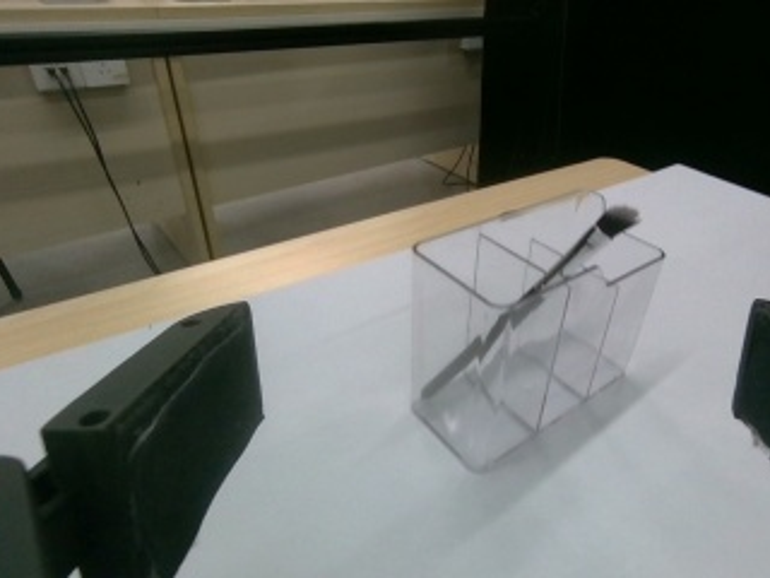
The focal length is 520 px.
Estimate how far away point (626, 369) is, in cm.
32.5
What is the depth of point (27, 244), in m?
1.163
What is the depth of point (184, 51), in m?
0.864
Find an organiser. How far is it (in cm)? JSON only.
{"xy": [518, 355], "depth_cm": 22.1}
